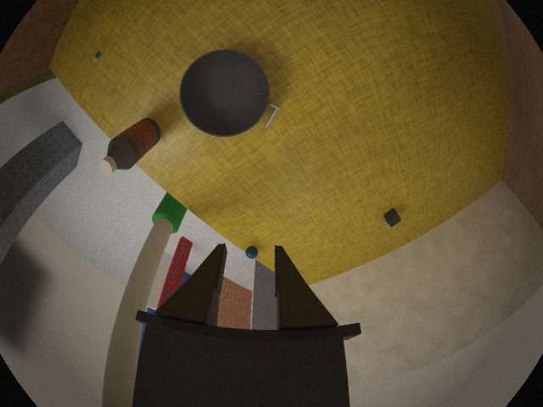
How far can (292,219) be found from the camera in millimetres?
516

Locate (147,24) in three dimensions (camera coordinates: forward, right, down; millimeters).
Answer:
(192, -232, -335)

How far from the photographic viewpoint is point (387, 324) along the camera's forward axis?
47.8cm

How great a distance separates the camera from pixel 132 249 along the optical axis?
2.03 metres

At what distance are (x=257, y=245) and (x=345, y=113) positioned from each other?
1.464 ft

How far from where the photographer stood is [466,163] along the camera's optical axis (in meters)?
0.37

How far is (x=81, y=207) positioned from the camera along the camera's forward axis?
5.085 feet

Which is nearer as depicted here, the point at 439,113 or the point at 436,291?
the point at 439,113

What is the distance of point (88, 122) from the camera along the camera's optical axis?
94.9 centimetres

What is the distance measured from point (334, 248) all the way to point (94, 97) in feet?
2.69

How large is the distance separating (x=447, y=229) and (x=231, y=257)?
1.92 metres

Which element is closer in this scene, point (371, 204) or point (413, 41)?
point (413, 41)

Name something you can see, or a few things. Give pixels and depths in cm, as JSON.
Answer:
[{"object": "bowl", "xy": [224, 92], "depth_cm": 30.2}, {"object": "bottle", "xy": [131, 146], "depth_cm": 25.8}, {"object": "hex key", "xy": [272, 114], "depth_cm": 32.7}, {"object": "charger", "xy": [390, 218], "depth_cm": 47.6}, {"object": "ball", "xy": [251, 252], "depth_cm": 56.4}]

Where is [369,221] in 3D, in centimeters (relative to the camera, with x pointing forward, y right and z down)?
(52.6, 29.3, 5.5)

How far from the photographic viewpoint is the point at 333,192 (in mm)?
457

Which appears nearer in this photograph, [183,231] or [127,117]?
[127,117]

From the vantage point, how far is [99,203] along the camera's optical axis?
1513mm

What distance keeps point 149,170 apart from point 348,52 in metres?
0.50
